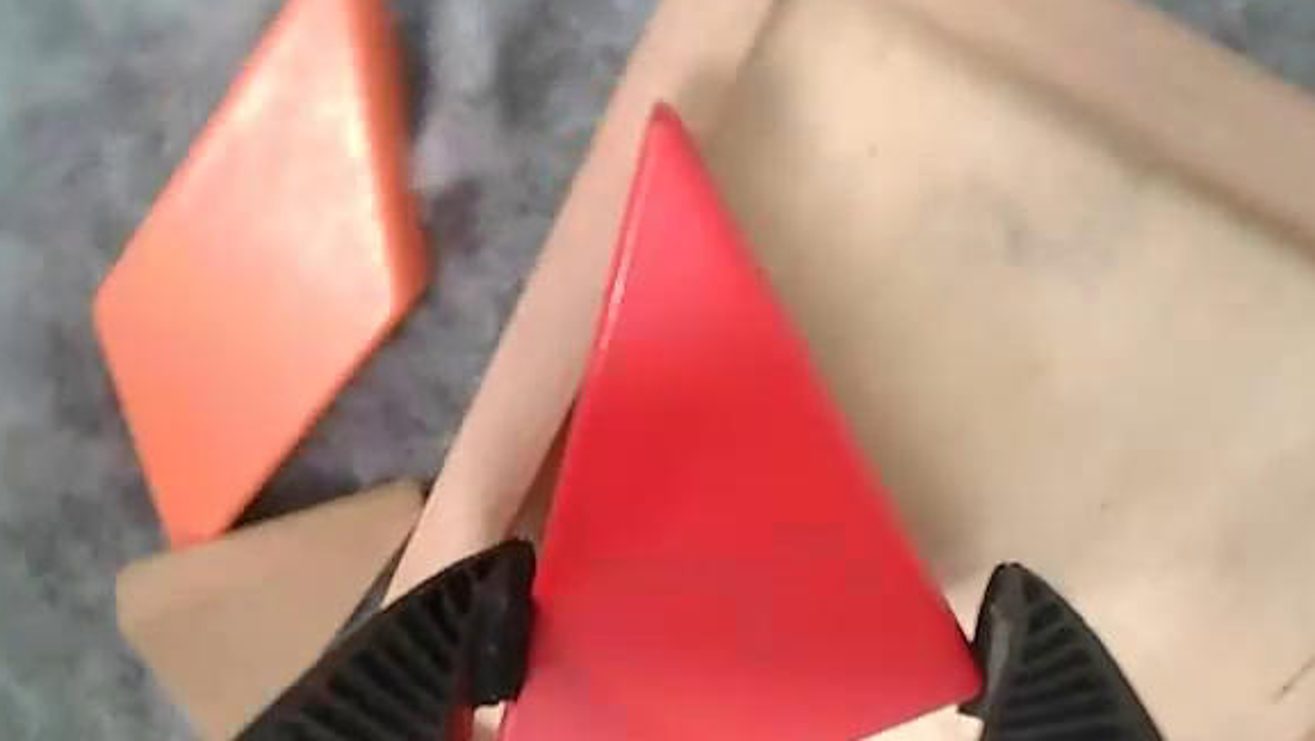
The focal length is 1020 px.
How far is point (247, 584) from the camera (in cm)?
12.9
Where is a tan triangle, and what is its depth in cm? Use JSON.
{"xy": [263, 607], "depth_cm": 13.1}
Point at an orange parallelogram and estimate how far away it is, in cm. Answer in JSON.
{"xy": [263, 299], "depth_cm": 11.2}
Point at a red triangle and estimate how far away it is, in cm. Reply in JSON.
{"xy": [696, 482], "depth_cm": 10.3}
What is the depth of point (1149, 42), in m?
0.10
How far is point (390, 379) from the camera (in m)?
0.12
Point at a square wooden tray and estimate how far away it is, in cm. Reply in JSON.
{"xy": [1174, 71], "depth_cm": 10.4}
